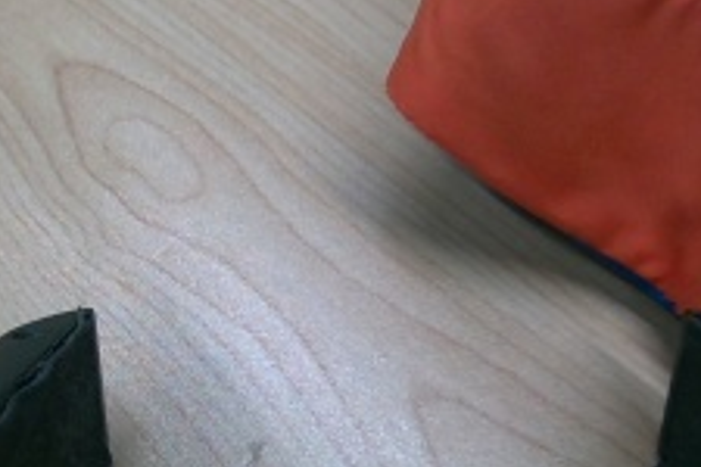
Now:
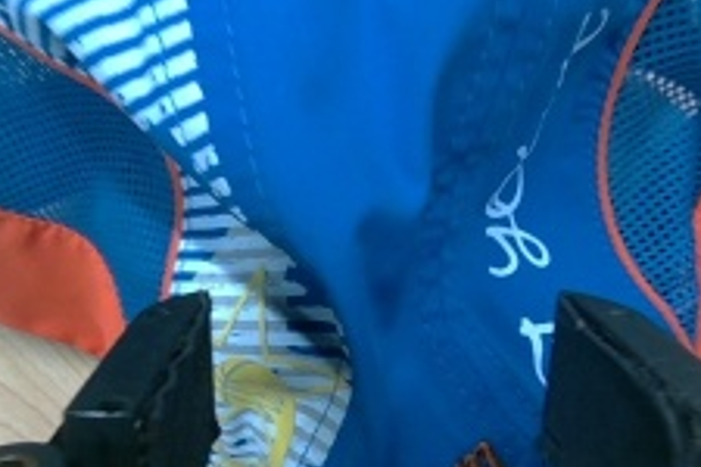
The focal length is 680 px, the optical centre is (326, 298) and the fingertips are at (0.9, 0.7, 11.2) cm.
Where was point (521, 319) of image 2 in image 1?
out of view
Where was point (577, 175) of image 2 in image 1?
out of view
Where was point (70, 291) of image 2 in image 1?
[650, 132]
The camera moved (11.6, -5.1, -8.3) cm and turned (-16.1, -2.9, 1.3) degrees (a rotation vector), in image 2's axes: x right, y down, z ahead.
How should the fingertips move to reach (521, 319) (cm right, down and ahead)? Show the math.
Match in image 1: out of view, so can't triangulate
Estimated depth ≈ 12.3 cm
Right of the camera = (x − centre x) × depth ÷ focal length = (521 − 326) × 12.3 ÷ 680 = 3.5 cm
Down from the camera = (y − centre y) × depth ÷ focal length = (319 − 298) × 12.3 ÷ 680 = 0.4 cm
Offset = (right, down, depth) − fingertips = (3.5, 0.4, 12.3) − (0.9, 0.7, 11.2) = (2.6, -0.3, 1.1) cm
If I closed now, would that point be between the fingertips? maybe
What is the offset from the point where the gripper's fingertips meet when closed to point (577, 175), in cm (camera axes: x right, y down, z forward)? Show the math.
Match in image 1: out of view, so can't triangulate
Estimated depth ≈ 12.9 cm
Right of the camera = (x − centre x) × depth ÷ focal length = (577 − 326) × 12.9 ÷ 680 = 4.8 cm
Down from the camera = (y − centre y) × depth ÷ focal length = (175 − 298) × 12.9 ÷ 680 = -2.3 cm
Offset = (right, down, depth) − fingertips = (4.8, -2.3, 12.9) − (0.9, 0.7, 11.2) = (3.9, -3.0, 1.7) cm
If I closed now, would that point be between the fingertips? no
